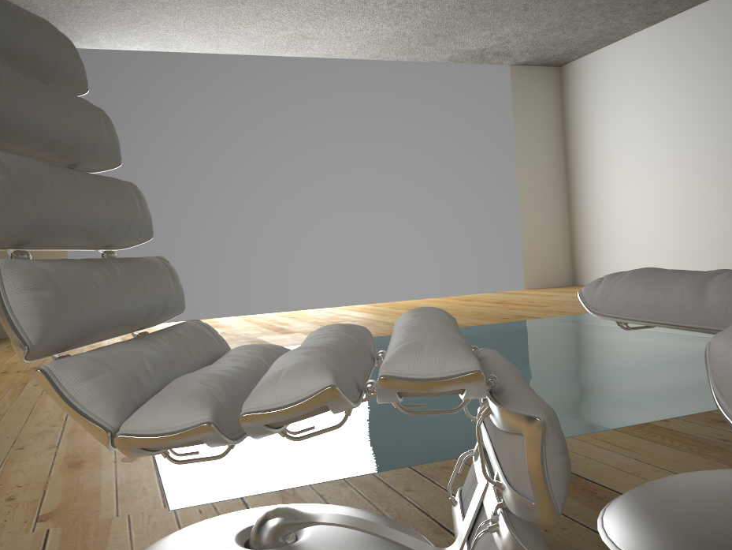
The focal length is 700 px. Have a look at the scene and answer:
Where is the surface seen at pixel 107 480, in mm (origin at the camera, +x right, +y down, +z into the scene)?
(-616, 488, 1677)

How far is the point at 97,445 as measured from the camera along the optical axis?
2016 millimetres

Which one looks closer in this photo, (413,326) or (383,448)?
(413,326)

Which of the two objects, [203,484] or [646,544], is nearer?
[646,544]

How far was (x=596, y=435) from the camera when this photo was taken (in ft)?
5.86

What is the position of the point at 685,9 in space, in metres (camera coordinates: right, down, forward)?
(2.79, -2.32, 6.04)

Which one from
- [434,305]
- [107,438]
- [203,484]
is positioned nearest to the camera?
[107,438]

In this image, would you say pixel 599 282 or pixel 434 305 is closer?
pixel 599 282

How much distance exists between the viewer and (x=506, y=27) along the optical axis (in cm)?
622

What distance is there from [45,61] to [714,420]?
1781 mm

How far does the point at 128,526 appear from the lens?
1366 millimetres

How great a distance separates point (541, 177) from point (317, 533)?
23.1 ft

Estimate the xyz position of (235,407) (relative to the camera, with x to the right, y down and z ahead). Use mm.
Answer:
(-171, 173, 919)

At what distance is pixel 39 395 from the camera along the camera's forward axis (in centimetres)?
291

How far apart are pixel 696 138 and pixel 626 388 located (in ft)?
15.0

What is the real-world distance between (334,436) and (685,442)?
889 mm

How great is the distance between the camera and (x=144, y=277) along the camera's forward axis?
117cm

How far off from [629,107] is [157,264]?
6.52 metres

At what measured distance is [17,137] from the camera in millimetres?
1038

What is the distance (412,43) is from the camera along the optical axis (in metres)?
6.53

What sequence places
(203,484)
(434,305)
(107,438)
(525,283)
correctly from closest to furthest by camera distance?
(107,438)
(203,484)
(434,305)
(525,283)

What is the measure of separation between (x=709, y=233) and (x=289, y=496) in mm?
5611

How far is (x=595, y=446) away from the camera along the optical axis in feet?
5.55
